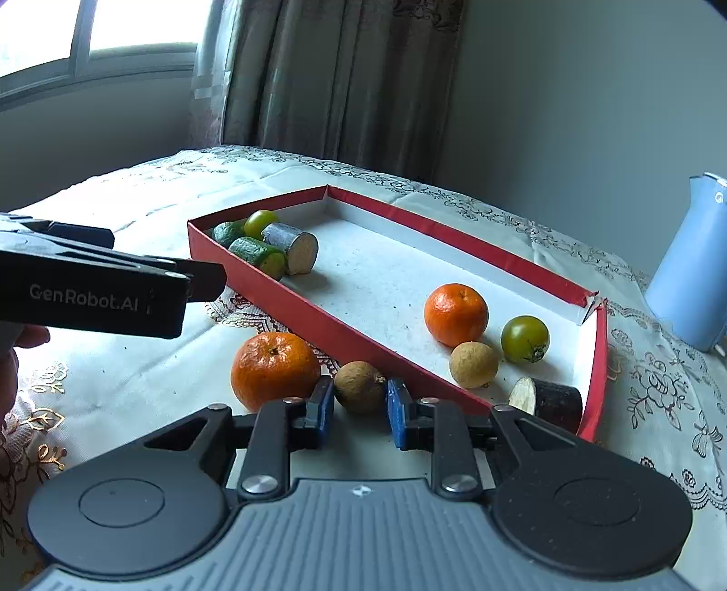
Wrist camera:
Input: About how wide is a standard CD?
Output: About 12 centimetres
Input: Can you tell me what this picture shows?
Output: A gripper reaches over a table with a patterned cloth, holding a small round brown fruit beside a shallow red-edged box of fruit and vegetable pieces.
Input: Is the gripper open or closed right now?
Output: Partly closed, gripping something
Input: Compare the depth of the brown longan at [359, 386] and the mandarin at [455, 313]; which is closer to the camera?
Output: brown longan
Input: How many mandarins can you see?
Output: There are two mandarins.
